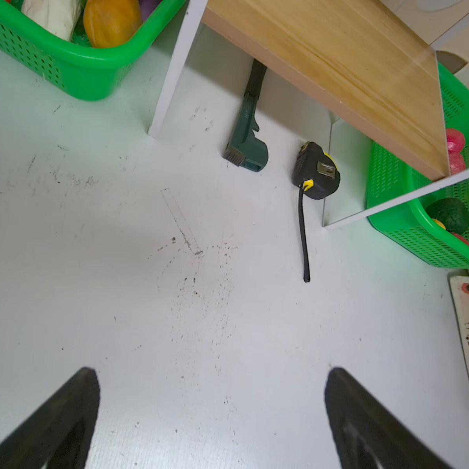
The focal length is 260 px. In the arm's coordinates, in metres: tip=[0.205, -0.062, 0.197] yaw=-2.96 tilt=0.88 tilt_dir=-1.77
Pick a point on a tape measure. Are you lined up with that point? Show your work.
Tape measure: at (316, 170)
Going straight down, the gripper lands at: (131, 352)
Error right in the picture ≈ 0.236 m
Error up in the picture ≈ 0.228 m
Picture right, in the arm's axes = (cos(yaw), sin(yaw)) = (cos(-2.96), sin(-2.96)) = (-0.984, -0.181)
Picture up, in the arm's axes = (-sin(yaw), cos(yaw)) = (0.181, -0.984)
Move = error right · picture right + error up · picture up = 0.236 · (-0.984, -0.181) + 0.228 · (0.181, -0.984) = (-0.191, -0.267) m
Target = tip + move = (0.205, -0.062) + (-0.191, -0.267) = (0.014, -0.329) m
Length of the move = √((-0.191)² + (-0.267)²) = 0.328 m
Lined up (within 0.02 m)? 0.328 ≥ 0.02, so no
